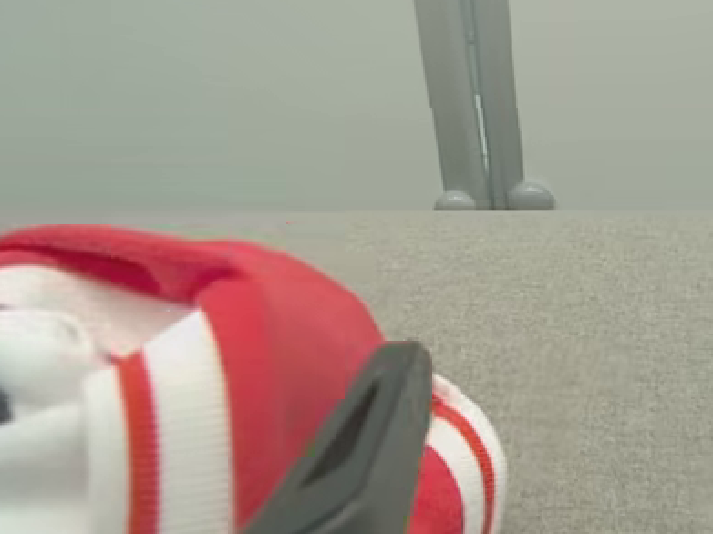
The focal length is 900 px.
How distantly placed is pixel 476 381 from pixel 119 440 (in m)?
0.195

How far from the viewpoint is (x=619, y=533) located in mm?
236

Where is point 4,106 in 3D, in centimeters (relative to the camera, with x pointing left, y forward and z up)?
(30.4, 90.2, 14.3)

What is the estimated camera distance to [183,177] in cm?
87.8

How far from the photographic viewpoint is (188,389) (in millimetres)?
131

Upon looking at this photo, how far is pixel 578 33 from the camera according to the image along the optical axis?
70.3 cm

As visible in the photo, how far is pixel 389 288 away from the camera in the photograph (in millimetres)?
383

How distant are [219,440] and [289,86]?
0.694 m

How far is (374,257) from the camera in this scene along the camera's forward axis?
41.6 centimetres

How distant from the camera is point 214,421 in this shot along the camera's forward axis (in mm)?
131

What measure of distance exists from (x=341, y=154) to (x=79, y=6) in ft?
0.802

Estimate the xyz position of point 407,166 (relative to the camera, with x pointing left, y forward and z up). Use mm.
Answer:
(-47, 801, 87)

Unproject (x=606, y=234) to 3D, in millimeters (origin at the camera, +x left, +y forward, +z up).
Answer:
(-115, 405, 15)

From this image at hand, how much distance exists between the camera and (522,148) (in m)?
0.767

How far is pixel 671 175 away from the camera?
73.1cm
